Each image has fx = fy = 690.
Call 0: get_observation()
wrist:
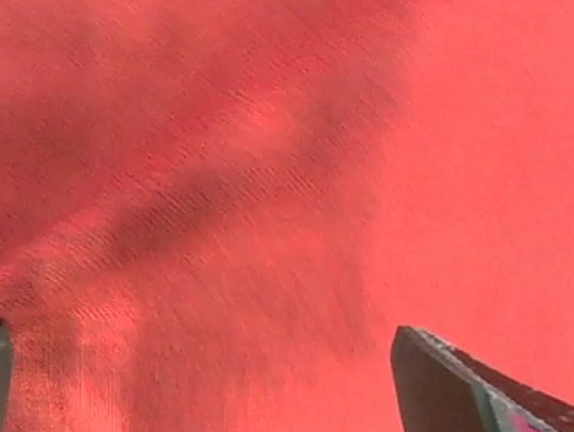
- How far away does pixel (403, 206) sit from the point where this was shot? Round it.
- About 0.18 m
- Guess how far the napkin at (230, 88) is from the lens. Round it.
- About 0.16 m
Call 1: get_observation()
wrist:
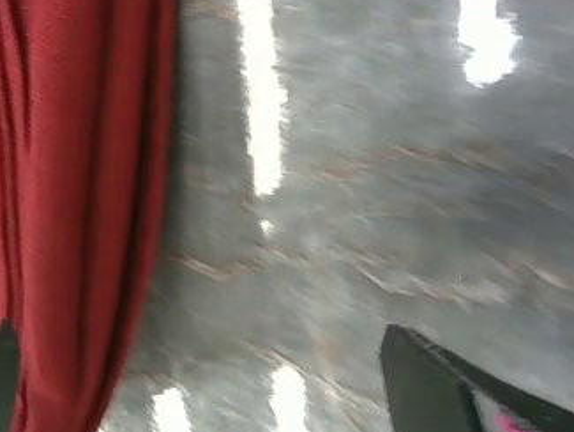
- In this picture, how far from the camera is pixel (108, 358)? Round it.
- About 0.21 m
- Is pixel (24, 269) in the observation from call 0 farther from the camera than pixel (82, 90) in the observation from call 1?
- No
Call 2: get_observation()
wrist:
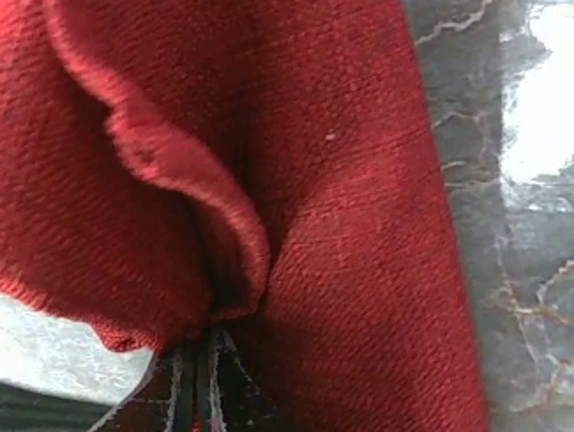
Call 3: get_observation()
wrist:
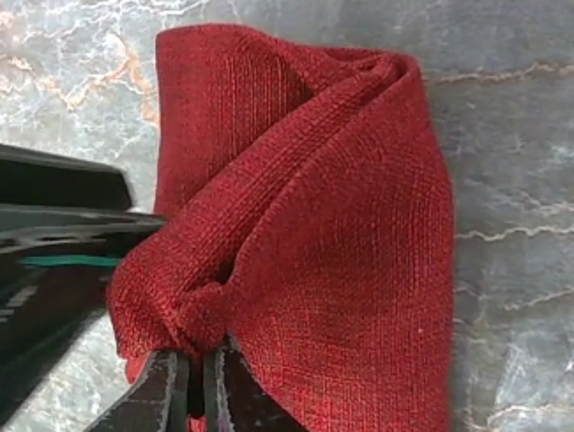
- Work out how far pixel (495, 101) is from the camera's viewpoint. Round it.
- About 0.16 m
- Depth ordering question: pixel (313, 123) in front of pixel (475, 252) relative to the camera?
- Yes
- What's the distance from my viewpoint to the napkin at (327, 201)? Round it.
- About 0.14 m
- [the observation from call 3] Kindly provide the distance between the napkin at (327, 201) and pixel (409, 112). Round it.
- About 0.03 m
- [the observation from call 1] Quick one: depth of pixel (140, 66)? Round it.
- About 0.18 m
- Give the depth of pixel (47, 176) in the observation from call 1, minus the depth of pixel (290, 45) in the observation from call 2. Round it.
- 0.07 m
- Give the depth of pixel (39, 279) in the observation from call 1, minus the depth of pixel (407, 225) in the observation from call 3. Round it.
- 0.04 m
